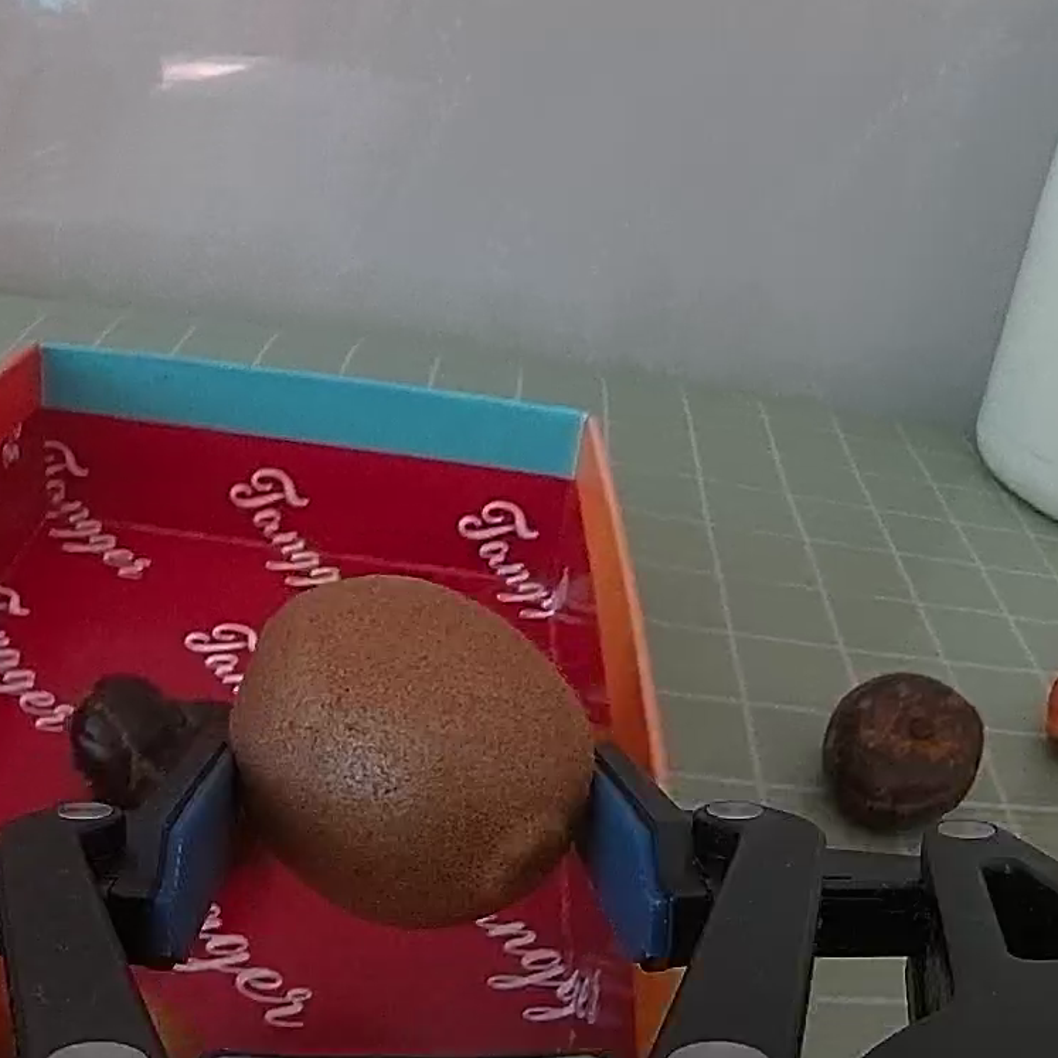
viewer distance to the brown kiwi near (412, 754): 12.4 cm.
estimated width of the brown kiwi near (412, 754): 4.6 cm.
